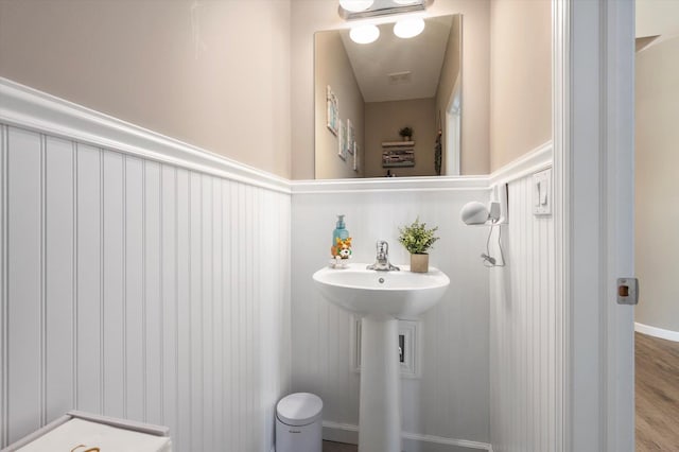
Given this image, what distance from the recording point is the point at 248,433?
1.22 metres

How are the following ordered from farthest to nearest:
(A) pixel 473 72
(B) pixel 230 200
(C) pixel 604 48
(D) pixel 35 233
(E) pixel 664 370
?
1. (E) pixel 664 370
2. (A) pixel 473 72
3. (B) pixel 230 200
4. (C) pixel 604 48
5. (D) pixel 35 233

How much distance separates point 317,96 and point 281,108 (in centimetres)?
22

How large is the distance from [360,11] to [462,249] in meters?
1.30

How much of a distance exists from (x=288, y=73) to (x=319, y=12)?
14.4 inches

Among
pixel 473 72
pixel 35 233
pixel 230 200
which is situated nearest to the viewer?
pixel 35 233

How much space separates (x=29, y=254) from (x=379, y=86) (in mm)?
1591

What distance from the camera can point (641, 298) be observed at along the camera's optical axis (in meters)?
2.85

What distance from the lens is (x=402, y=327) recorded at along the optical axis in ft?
5.05

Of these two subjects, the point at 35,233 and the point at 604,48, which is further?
the point at 604,48

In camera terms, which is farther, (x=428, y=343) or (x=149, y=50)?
(x=428, y=343)

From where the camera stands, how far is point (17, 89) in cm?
50

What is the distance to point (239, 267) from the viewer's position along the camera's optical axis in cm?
118

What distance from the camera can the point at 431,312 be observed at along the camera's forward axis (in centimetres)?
152

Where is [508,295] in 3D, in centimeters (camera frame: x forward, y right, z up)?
(118, 64, -26)

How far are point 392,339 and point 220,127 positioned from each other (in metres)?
1.02

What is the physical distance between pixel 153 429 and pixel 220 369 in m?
0.55

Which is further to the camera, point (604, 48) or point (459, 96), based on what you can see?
point (459, 96)

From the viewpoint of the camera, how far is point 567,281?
0.75 metres

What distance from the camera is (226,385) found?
1.08 meters

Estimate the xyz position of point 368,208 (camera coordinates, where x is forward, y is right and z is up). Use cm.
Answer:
(160, 15, 9)

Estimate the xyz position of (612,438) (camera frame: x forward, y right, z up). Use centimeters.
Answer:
(73, 63, -49)

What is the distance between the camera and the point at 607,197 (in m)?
0.73
